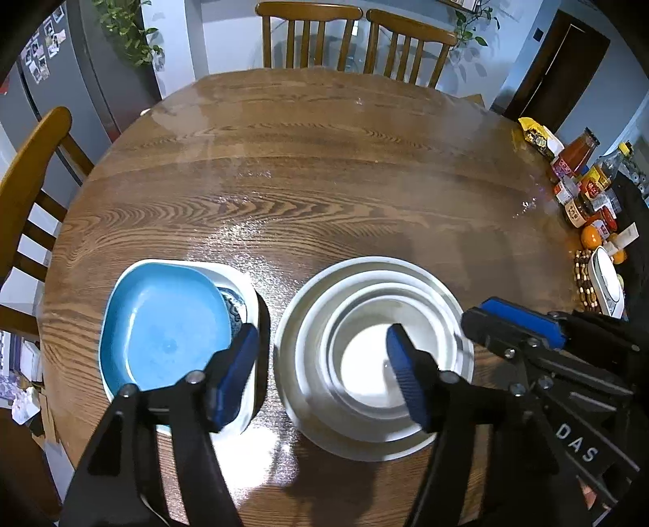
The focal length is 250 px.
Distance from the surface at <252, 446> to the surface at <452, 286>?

9.6 in

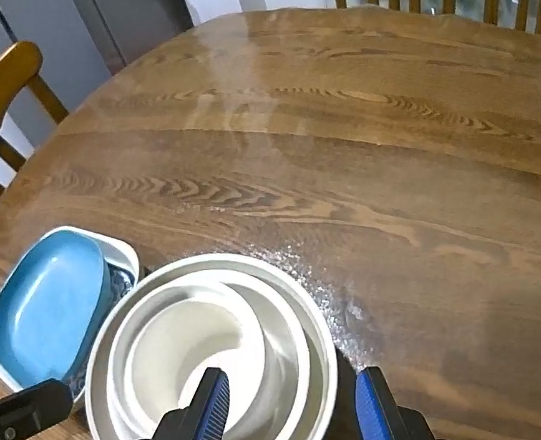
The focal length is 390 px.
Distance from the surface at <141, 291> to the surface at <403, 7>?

45.8 in

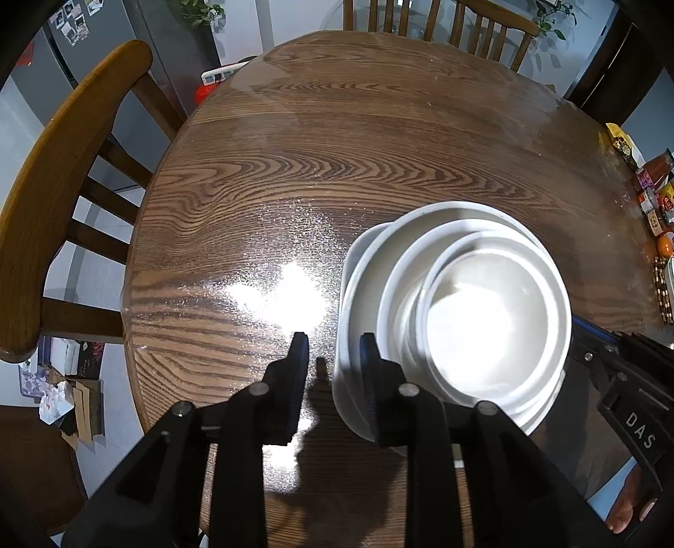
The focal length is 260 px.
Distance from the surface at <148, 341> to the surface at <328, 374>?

5.9 in

